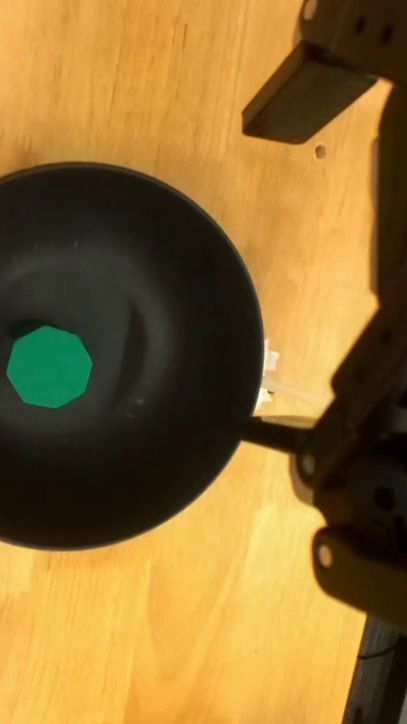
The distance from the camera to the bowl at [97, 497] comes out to 266 mm.
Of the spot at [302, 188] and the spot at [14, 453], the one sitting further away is the spot at [302, 188].
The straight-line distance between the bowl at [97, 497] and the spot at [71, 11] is 244 mm.
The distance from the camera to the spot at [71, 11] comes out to 258 mm.
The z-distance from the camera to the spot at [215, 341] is 290 mm.
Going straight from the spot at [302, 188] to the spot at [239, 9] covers 107 mm.
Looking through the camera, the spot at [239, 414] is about 274 mm away.
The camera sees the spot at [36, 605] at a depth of 302 mm.
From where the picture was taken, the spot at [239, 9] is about 299 mm away.
